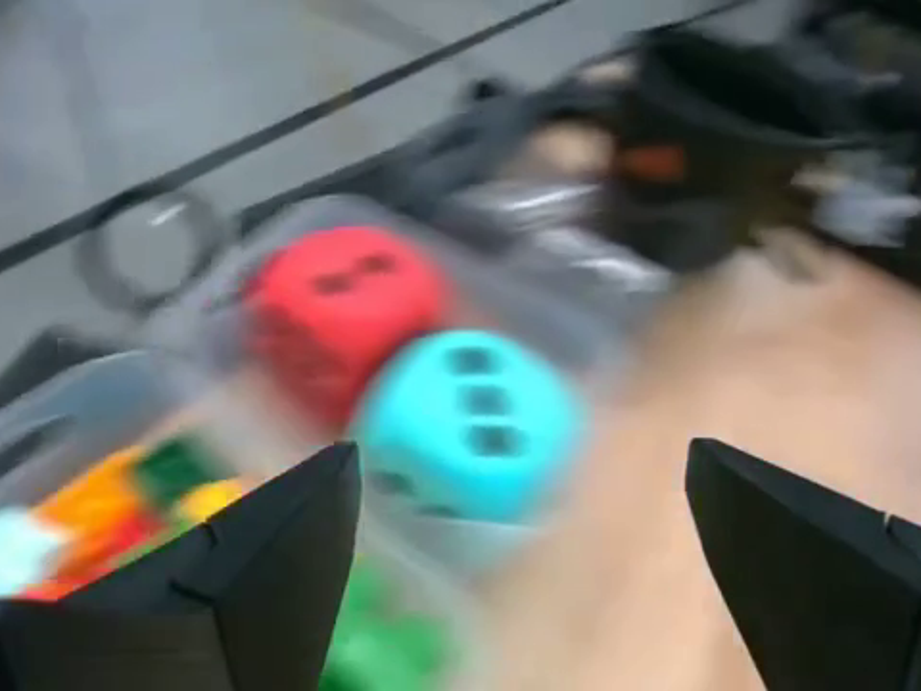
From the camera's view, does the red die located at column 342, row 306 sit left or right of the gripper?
left
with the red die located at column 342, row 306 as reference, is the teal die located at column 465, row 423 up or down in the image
down
